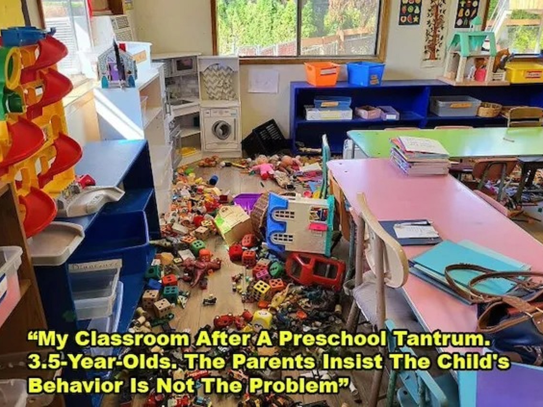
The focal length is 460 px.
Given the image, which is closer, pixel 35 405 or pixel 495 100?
pixel 35 405

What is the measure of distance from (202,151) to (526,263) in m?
3.46

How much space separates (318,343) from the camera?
82.0 inches

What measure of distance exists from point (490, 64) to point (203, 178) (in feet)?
9.51

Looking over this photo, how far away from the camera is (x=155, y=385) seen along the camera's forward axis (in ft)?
6.23

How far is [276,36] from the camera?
453 cm

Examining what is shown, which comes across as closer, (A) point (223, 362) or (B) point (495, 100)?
(A) point (223, 362)

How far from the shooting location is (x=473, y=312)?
1335 mm

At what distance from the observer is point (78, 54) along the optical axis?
9.73 ft

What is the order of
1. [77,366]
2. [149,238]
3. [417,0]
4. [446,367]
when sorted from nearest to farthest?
[446,367] < [77,366] < [149,238] < [417,0]

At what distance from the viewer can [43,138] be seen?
142cm

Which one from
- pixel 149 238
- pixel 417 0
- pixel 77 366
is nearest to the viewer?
pixel 77 366

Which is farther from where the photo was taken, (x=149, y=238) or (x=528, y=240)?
(x=149, y=238)

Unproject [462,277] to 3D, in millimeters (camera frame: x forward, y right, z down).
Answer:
(1460, 610, 237)

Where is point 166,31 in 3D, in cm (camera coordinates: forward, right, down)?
(431, -99, -163)

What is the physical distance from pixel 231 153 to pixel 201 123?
43 centimetres

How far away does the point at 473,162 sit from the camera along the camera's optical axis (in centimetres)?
322

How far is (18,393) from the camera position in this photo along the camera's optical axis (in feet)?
3.93

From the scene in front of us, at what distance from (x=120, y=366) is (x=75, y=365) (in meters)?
0.42

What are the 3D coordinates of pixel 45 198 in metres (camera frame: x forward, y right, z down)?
(1.50, -0.75, -0.02)

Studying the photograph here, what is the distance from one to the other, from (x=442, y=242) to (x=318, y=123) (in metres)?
3.05

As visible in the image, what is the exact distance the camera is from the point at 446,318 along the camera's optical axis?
1.32 metres

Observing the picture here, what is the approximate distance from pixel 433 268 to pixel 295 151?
321cm
